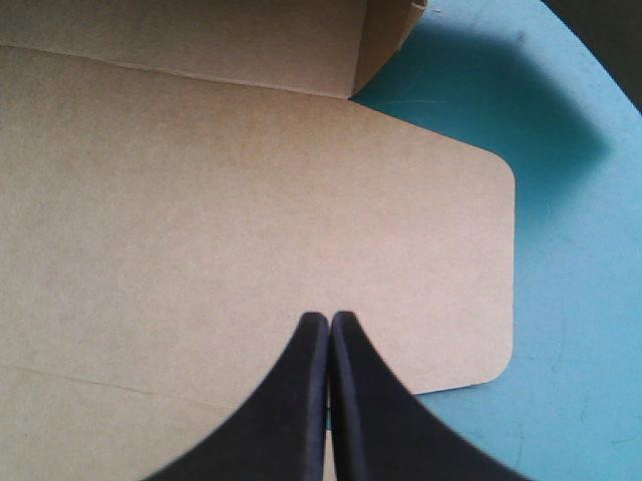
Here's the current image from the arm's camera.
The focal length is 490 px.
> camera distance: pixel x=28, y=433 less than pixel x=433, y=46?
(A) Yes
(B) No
A
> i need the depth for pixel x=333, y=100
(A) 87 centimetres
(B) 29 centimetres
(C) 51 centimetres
B
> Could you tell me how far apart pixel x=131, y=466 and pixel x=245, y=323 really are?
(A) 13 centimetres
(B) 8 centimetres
B
